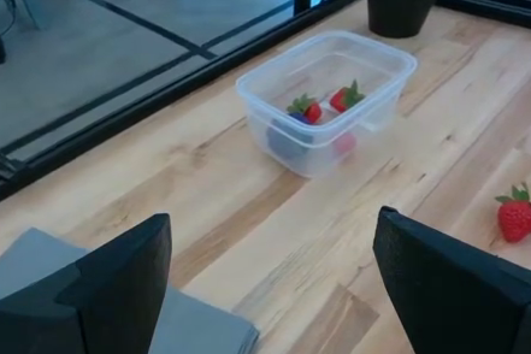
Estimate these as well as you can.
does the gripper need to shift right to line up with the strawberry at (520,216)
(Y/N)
Y

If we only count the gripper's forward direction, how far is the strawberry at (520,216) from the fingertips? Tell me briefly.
It's 19.9 cm.

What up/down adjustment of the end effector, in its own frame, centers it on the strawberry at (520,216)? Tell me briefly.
It's 10.2 cm down in the gripper's frame.

